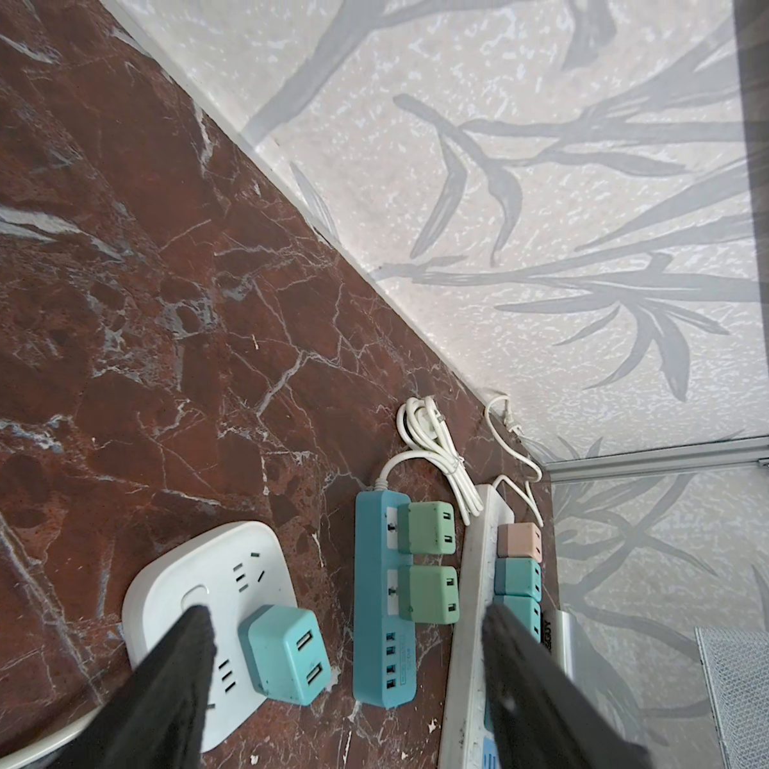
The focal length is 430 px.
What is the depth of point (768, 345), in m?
0.55
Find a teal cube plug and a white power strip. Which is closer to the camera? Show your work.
Teal cube plug: at (280, 631), depth ≈ 24.1 cm
White power strip: at (229, 572), depth ≈ 26.6 cm
Comparison: 24.1 < 26.6
Closer: teal cube plug
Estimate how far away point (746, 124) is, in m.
0.36
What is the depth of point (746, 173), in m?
0.39
